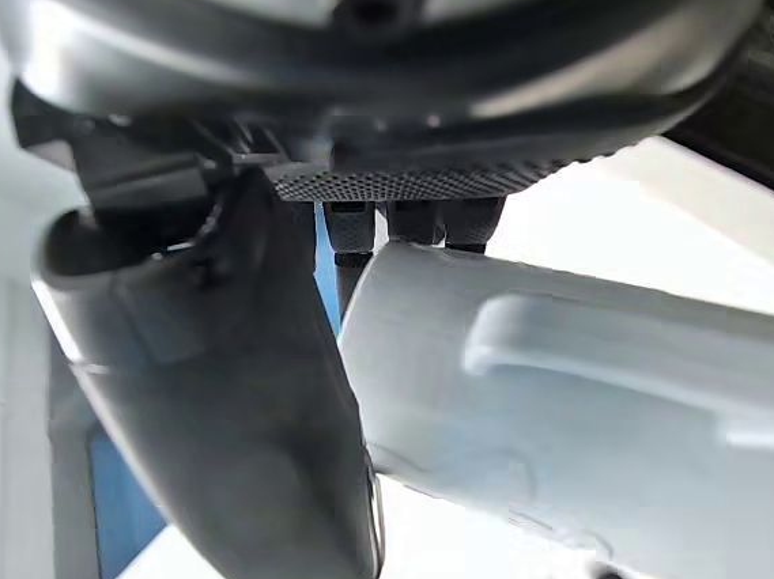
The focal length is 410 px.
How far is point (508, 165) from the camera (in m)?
0.061
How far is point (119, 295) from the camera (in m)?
0.045
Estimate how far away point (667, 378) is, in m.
0.074
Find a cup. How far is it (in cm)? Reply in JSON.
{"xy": [582, 407], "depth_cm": 7.8}
